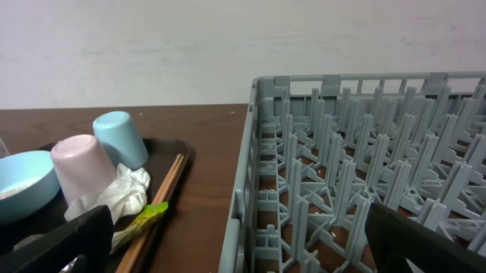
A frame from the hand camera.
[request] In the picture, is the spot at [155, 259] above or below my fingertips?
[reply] Below
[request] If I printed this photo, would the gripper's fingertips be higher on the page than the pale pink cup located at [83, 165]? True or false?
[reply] False
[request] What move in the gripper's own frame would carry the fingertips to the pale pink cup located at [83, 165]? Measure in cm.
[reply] left: 19.8 / down: 9.1 / forward: 19.1
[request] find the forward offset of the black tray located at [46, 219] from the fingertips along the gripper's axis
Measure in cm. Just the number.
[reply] 17.3
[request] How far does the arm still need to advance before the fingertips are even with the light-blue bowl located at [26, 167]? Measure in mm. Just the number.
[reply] 250
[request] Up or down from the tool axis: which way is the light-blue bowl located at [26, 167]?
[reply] down
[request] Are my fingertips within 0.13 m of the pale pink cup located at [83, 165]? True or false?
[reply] False
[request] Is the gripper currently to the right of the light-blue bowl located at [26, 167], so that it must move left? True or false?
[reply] True
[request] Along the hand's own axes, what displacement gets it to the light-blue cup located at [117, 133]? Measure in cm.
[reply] left: 18.8 / down: 8.0 / forward: 26.4
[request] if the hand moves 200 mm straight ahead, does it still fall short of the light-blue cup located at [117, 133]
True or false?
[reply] True
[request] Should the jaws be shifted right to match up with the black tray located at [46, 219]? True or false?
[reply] False
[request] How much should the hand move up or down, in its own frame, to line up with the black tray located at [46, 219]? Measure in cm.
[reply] down: 16.4
